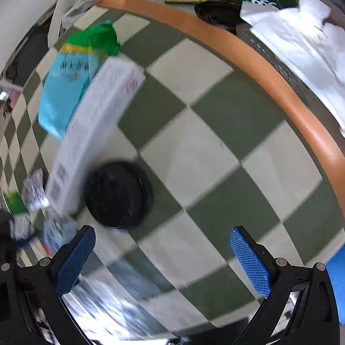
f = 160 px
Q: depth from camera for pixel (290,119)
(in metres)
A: 0.152 m
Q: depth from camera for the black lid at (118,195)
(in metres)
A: 0.194 m
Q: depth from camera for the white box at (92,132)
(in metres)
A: 0.183 m
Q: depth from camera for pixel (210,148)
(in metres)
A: 0.176 m
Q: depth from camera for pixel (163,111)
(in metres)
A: 0.190 m
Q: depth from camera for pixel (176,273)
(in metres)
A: 0.183 m
